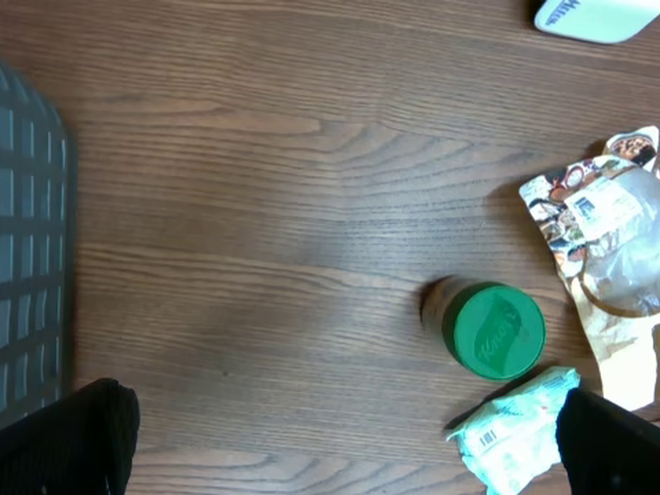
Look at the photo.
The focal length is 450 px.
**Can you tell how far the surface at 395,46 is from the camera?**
Approx. 37.5 centimetres

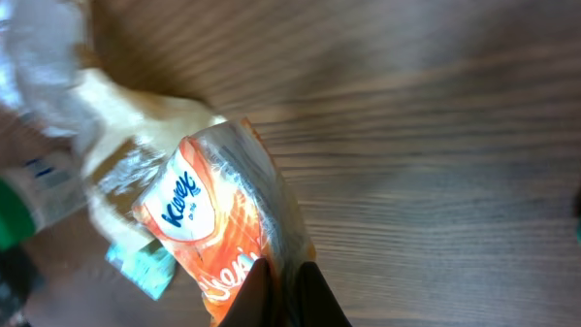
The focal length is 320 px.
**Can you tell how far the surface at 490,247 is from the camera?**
Approx. 17.2 centimetres

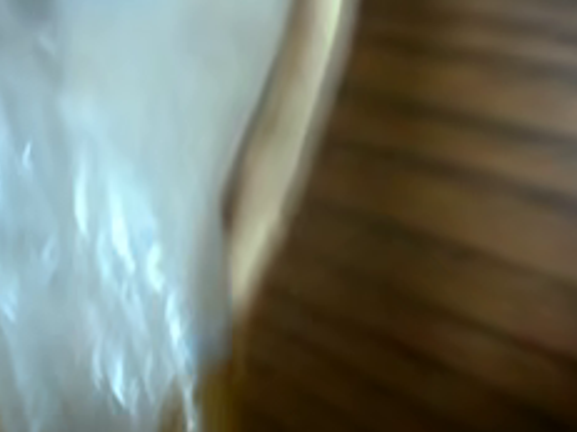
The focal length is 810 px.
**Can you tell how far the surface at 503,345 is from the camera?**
Approx. 9.4 centimetres

